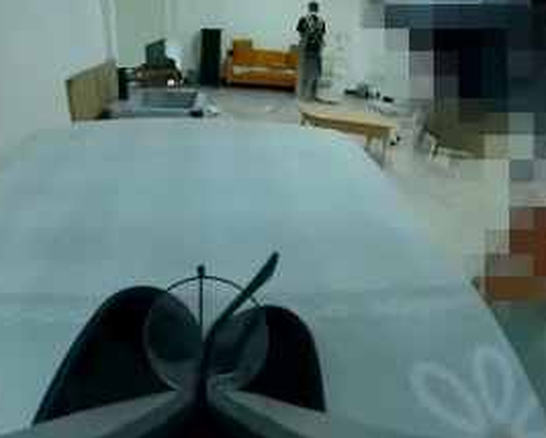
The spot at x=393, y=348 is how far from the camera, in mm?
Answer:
214 mm.
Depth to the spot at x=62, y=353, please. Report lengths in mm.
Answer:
158 mm.
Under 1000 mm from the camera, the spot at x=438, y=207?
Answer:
Nope.
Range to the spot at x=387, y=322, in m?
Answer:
0.234 m.
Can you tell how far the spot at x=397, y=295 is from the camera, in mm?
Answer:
259 mm.
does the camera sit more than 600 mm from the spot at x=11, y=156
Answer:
Nope.
